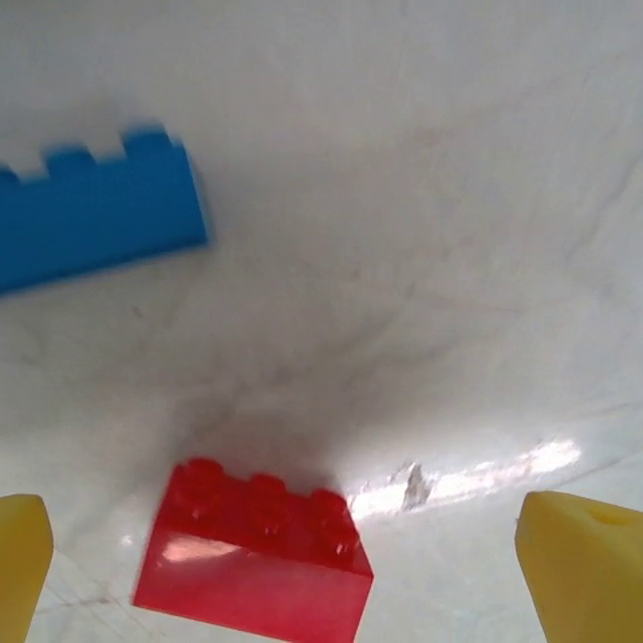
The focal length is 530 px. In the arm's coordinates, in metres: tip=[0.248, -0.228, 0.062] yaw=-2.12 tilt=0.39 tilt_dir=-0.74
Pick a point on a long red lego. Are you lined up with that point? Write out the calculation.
Long red lego: pixel (253, 556)
Spot straight below the gripper: (267, 446)
Error right in the image ≈ -0.004 m
Error up in the image ≈ -0.016 m
Image right, in the arm's axes = (cos(yaw), sin(yaw)) = (cos(-2.12), sin(-2.12)) = (-0.522, -0.853)
Image up, in the arm's axes = (-sin(yaw), cos(yaw)) = (0.853, -0.522)
Move = error right · image right + error up · image up = -0.004 · (-0.522, -0.853) + (-0.016) · (0.853, -0.522) = (-0.012, 0.012) m
Goal = tip + move = (0.248, -0.228) + (-0.012, 0.012) = (0.236, -0.216) m
Length of the move = √((-0.012)² + 0.012²) = 0.017 m
Lined up (within 0.02 m)? 0.017 < 0.02, so yes
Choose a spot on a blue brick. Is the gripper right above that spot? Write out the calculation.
Blue brick: pixel (99, 213)
Spot straight below the gripper: (267, 446)
Error right in the image ≈ -0.033 m
Error up in the image ≈ 0.055 m
Image right, in the arm's axes = (cos(yaw), sin(yaw)) = (cos(-2.12), sin(-2.12)) = (-0.522, -0.853)
Image up, in the arm's axes = (-sin(yaw), cos(yaw)) = (0.853, -0.522)
Move = error right · image right + error up · image up = -0.033 · (-0.522, -0.853) + 0.055 · (0.853, -0.522) = (0.064, -0.001) m
Goal = tip + move = (0.248, -0.228) + (0.064, -0.001) = (0.312, -0.229) m
Length of the move = √(0.064² + (-0.001)²) = 0.064 m
Lined up (within 0.02 m)? 0.064 ≥ 0.02, so no
